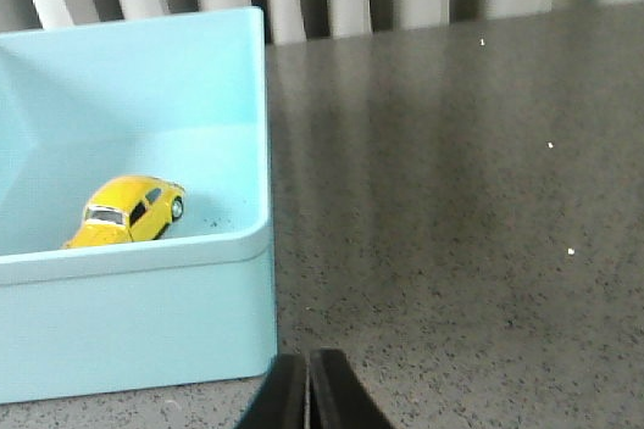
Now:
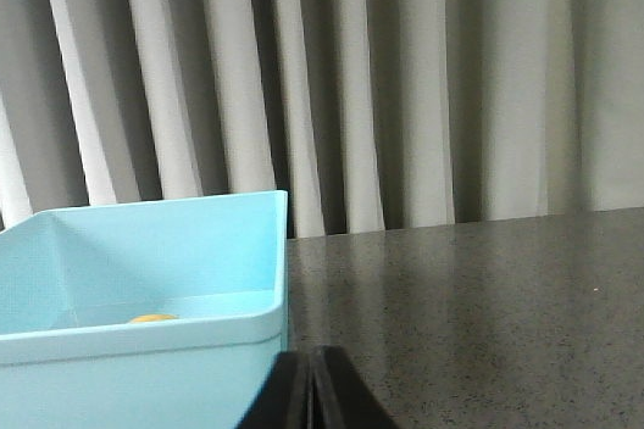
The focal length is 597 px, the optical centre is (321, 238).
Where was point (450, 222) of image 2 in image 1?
[444, 20]
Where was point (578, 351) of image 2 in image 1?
[570, 206]
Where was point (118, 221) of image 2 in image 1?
[75, 49]
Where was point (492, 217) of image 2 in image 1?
[490, 13]
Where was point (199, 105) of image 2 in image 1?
out of view
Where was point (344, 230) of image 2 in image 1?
[326, 32]
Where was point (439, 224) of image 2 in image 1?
[432, 24]
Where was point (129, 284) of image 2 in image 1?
[95, 118]
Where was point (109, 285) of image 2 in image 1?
[72, 120]
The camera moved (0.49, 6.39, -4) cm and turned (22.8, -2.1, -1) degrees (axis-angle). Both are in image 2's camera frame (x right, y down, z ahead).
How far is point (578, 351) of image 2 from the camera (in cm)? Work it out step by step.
Same point in image 1: (570, 206)
Lens distortion: small
With the camera's turn undone = (570, 206) rotated by (-22.8, 2.1, 1) degrees = (611, 459)
Parallax in y = 459 − 351 = 108 px
Pixels from centre = 459 − 238 = 221 px
Depth = (focal length × move down − pixels from centre × move ahead) ÷ parallax = (597 × 6.39 − 221 × (-4)) ÷ 108 = (3814.83 − (-884)) ÷ 108 = 4698.83 ÷ 108 = 43.5 cm
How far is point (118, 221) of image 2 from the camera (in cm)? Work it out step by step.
Same point in image 1: (75, 49)
Lens distortion: small
With the camera's turn undone = (75, 49) rotated by (-22.8, 2.1, 1) degrees = (112, 290)
Parallax in y = 290 − 221 = 69 px
Pixels from centre = 290 − 238 = 52 px
Depth = (focal length × move down − pixels from centre × move ahead) ÷ parallax = (597 × 6.39 − 52 × (-4)) ÷ 69 = (3814.83 − (-208)) ÷ 69 = 4022.83 ÷ 69 = 58.3 cm
